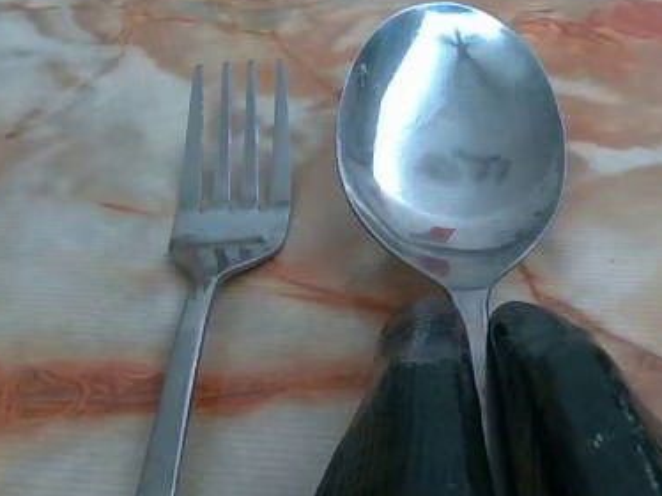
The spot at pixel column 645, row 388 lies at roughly 108 millimeters from the camera.
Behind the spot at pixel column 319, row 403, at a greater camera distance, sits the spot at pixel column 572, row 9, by 90 millimeters.
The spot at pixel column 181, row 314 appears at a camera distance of 132 millimeters.
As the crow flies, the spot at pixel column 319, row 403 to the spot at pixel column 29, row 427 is 46 millimeters.
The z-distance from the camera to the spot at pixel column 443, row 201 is 126 millimeters.
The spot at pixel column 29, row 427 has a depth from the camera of 117 millimeters.
